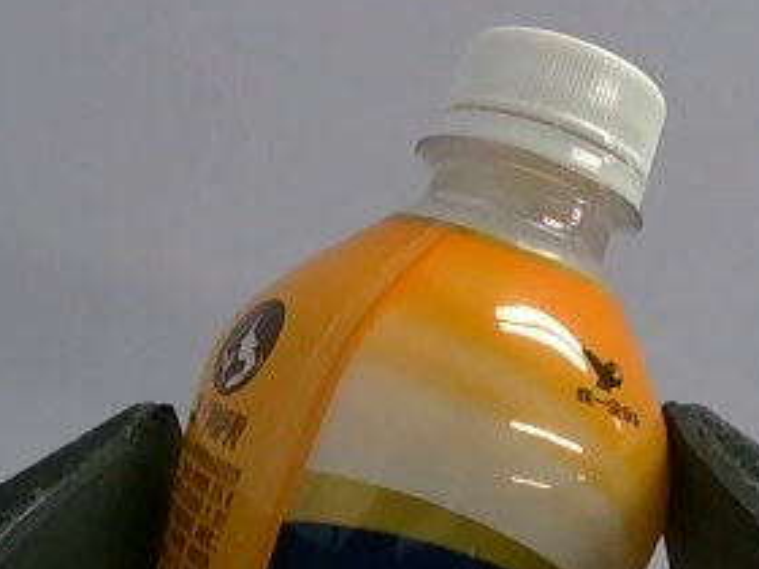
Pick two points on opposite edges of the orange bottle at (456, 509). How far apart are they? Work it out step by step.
Actual size ~ 5.7 cm
Edges: (180, 460), (654, 545)
Size in pixels = sqrt((654 - 180)**2 + (545 - 460)**2) = 482 px
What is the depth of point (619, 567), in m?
0.120
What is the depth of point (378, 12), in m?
0.463
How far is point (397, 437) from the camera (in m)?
0.108
